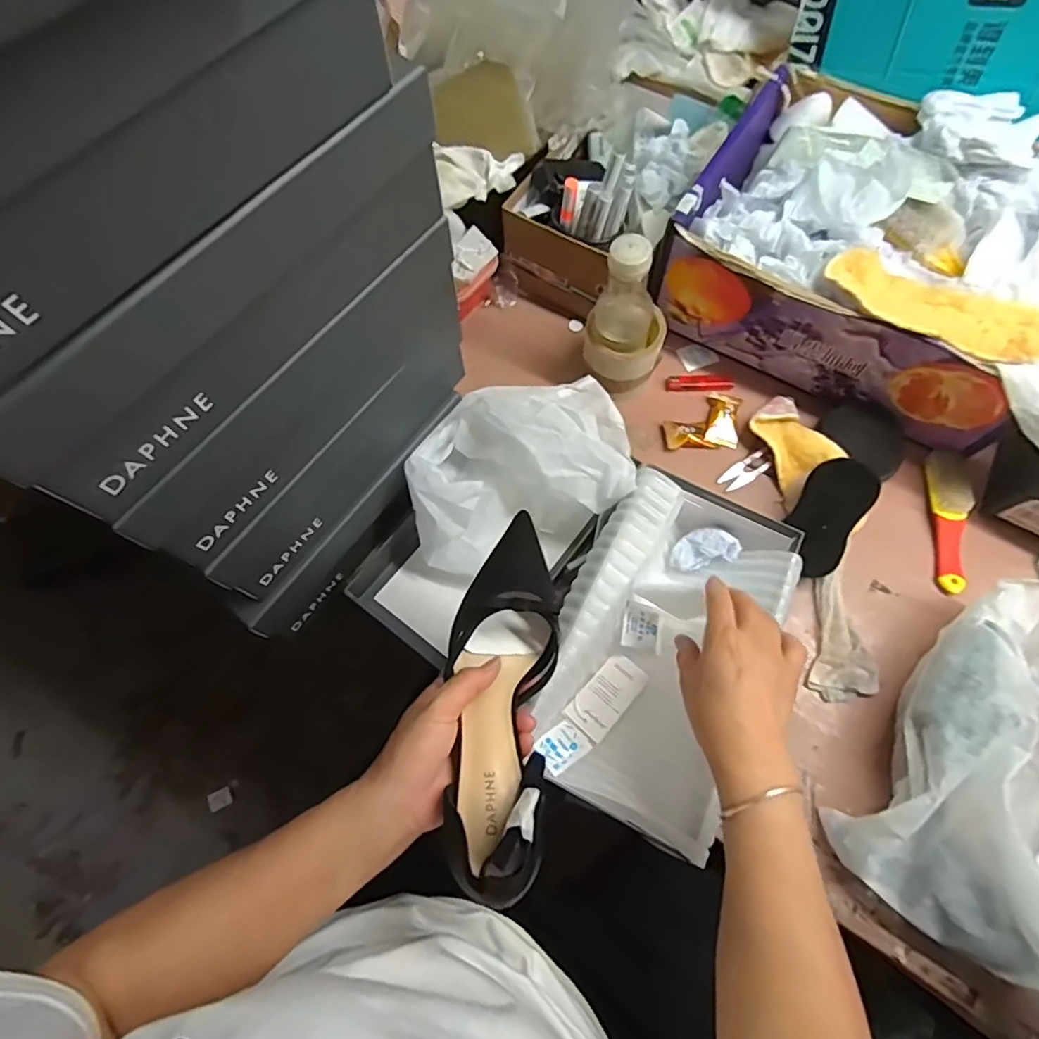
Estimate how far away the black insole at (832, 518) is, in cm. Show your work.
Edges: (868, 467), (802, 577)
True size ≈ 13.3 cm
Size in pixels = sqrt((868 - 802)^2 + (577 - 467)^2) = 128 px
Focal length ≈ 560 px
Depth = focal length * true size / size in pixels = 560 * 13.3 / 128 = 58.2 cm
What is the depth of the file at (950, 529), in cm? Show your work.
Edges: (946, 452), (960, 594)
True size ≈ 15.4 cm
Size in pixels = sqrt((960 - 946)^2 + (594 - 452)^2) = 143 px
Depth = focal length * true size / size in pixels = 560 * 15.4 / 143 = 60.3 cm
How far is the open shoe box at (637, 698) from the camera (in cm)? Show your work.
Edges: (711, 500), (612, 818)
True size ≈ 30.6 cm
Size in pixels = sqrt((711 - 612)^2 + (818 - 500)^2) = 333 px
Depth = focal length * true size / size in pixels = 560 * 30.6 / 333 = 51.5 cm
